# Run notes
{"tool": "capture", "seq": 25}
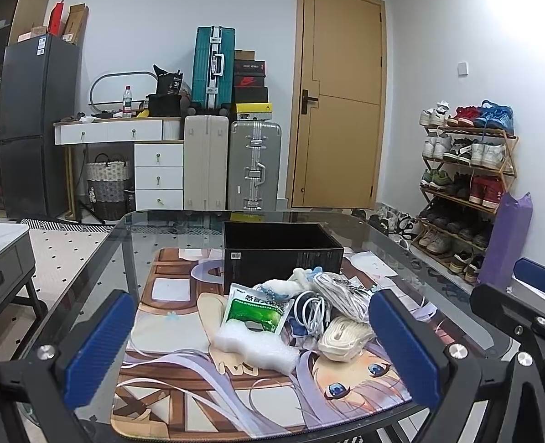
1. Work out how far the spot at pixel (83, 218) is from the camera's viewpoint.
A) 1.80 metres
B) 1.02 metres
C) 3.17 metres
A) 1.80 metres
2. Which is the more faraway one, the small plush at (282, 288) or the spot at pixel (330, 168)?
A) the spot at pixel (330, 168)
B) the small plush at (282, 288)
A) the spot at pixel (330, 168)
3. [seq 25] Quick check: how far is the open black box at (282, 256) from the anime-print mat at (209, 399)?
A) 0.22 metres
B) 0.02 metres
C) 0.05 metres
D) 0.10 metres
A) 0.22 metres
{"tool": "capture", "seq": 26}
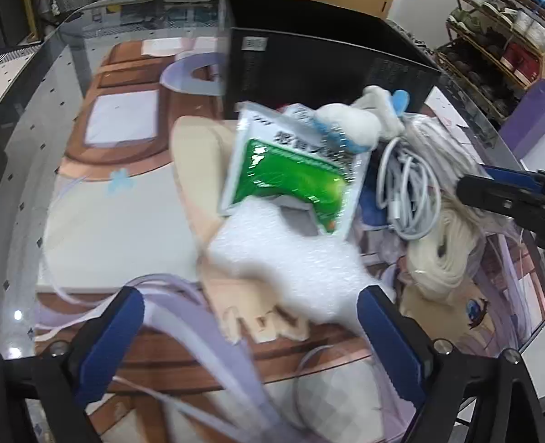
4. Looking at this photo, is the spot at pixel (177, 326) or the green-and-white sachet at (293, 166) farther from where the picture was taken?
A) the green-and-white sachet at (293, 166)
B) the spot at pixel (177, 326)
A) the green-and-white sachet at (293, 166)
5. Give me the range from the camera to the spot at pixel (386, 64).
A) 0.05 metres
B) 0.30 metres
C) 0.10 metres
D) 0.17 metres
D) 0.17 metres
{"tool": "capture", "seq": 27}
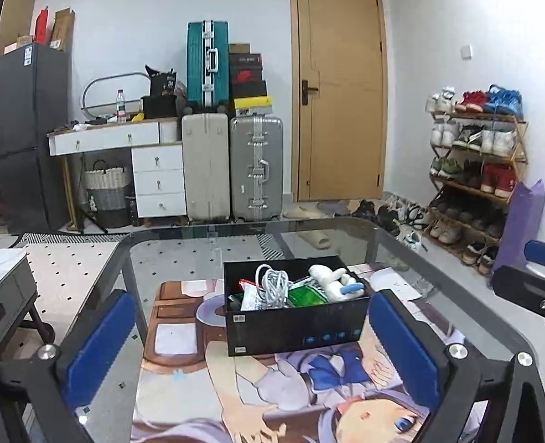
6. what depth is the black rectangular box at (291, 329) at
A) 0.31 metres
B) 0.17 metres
A) 0.31 metres
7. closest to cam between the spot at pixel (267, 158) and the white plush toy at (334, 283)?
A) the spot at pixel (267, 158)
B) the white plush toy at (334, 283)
B) the white plush toy at (334, 283)
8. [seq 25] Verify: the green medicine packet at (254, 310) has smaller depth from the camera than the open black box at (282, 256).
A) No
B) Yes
B) Yes
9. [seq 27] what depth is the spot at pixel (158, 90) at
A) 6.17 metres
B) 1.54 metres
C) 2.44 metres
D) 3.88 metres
B) 1.54 metres
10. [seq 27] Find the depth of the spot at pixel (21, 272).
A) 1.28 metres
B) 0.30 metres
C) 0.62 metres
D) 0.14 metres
C) 0.62 metres
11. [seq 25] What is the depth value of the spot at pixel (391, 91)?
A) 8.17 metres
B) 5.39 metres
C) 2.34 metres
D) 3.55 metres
C) 2.34 metres
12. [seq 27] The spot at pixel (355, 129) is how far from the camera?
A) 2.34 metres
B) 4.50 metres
A) 2.34 metres
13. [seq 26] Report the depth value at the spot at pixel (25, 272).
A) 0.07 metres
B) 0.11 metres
B) 0.11 metres
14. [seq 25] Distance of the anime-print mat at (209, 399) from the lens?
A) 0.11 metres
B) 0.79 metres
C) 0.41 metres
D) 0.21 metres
D) 0.21 metres
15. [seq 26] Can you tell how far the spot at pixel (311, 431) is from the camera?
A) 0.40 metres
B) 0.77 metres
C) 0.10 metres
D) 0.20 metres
C) 0.10 metres
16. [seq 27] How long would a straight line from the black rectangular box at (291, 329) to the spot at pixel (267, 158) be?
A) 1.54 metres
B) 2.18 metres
A) 1.54 metres
